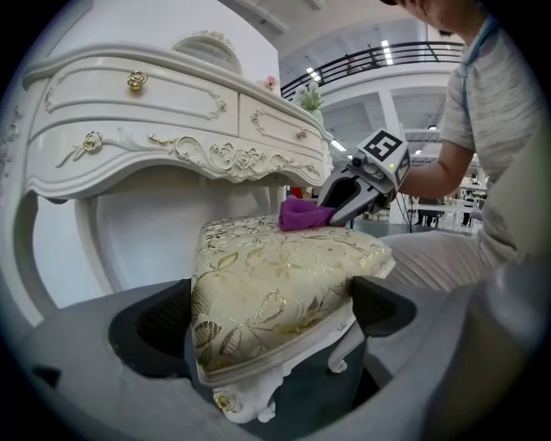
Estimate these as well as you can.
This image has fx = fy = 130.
(1) Which is further off, the spot at pixel (171,162) or the spot at pixel (300,117)?
Solution: The spot at pixel (300,117) is deeper.
(2) What's the as-the-crow-flies distance from the spot at pixel (300,117) to the spot at pixel (171,162)?
Solution: 38.3 cm or so.
(3) Depth to the spot at pixel (203,198), please.
Solution: The spot at pixel (203,198) sits about 58.2 cm away.
(4) Of the spot at pixel (300,336) and the spot at pixel (376,145), which has the smaller depth?
Solution: Looks like the spot at pixel (300,336).
(5) Distance of the spot at pixel (211,263) relative to the spot at pixel (300,336)?
Solution: Around 9.4 cm, point to point.
